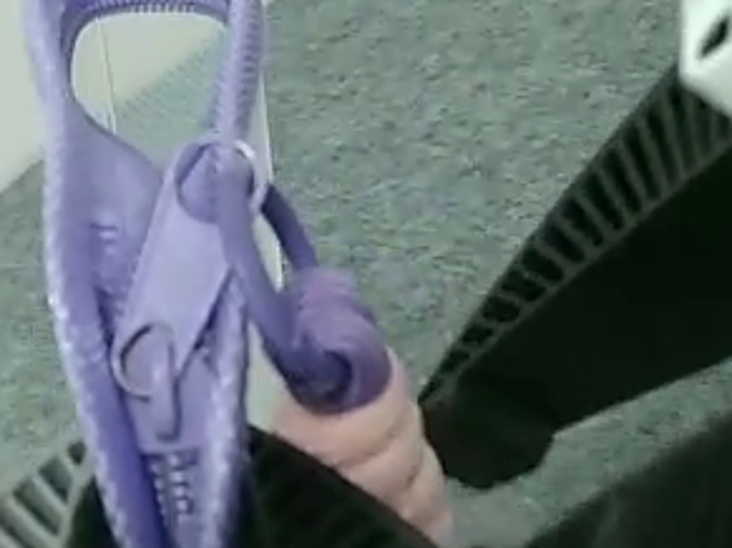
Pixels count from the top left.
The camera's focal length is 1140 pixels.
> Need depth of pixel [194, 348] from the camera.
11.2 cm
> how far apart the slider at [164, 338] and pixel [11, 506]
2.2 cm
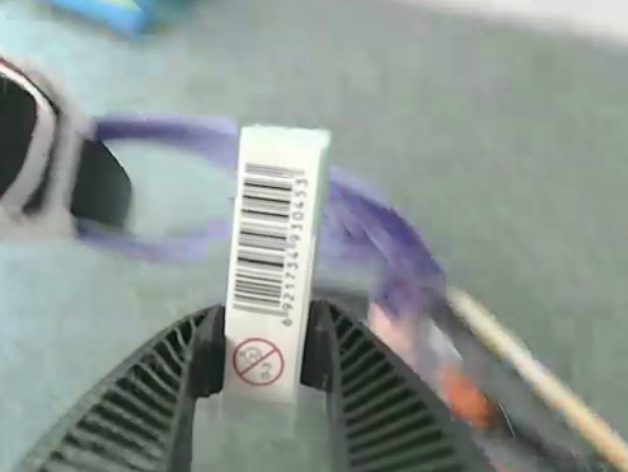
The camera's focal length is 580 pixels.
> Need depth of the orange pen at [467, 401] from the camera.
30.5 cm
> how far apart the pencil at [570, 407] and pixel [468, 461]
24.4 cm
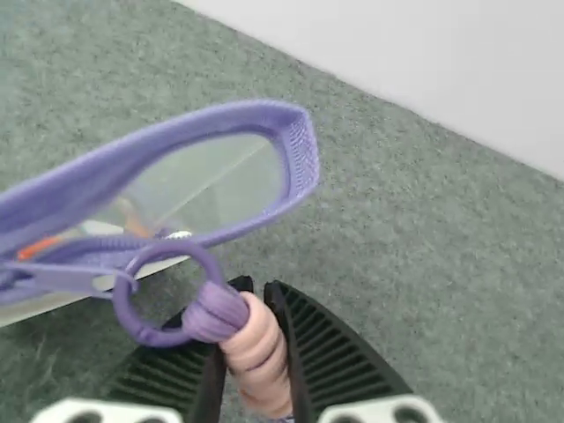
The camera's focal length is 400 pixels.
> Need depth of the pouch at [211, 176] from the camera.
34.0 cm
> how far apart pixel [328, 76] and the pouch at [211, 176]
18.9 cm
